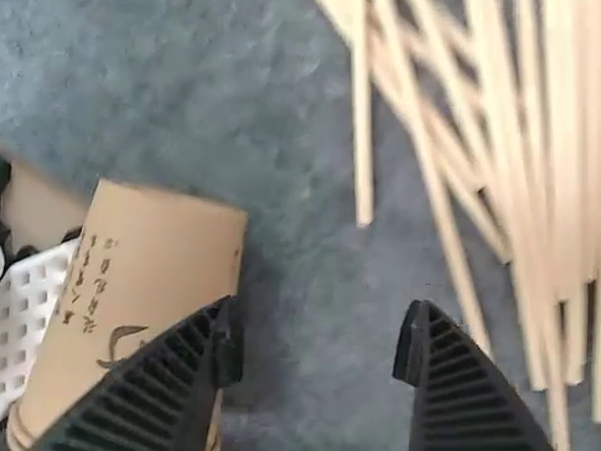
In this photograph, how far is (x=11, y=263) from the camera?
0.771 ft

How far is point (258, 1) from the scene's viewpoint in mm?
211

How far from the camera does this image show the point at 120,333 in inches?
6.63

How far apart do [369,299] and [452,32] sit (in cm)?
10.5

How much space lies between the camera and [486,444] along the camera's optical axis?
0.088 m

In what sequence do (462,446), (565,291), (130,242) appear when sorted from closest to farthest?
(462,446) < (130,242) < (565,291)

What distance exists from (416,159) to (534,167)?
0.042m

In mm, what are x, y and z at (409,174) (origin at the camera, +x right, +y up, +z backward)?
(42, 20, -215)

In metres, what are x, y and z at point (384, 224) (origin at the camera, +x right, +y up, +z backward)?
(0.033, 0.000, -0.219)

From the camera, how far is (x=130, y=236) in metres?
0.173

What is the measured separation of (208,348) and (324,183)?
0.384 ft

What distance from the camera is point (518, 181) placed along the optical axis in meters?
0.204

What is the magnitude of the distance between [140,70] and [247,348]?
4.73 inches

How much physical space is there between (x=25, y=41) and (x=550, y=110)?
202 millimetres

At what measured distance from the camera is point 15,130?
8.90 inches

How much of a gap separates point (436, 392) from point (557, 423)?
0.479 ft

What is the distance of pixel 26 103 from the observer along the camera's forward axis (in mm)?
224

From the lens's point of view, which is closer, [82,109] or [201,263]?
[201,263]

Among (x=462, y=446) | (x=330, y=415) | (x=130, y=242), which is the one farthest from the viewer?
(x=330, y=415)

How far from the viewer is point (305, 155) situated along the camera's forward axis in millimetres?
217

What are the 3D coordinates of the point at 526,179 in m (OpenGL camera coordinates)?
(0.082, 0.017, -0.204)

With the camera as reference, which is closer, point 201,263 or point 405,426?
point 201,263

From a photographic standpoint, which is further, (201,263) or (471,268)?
(471,268)
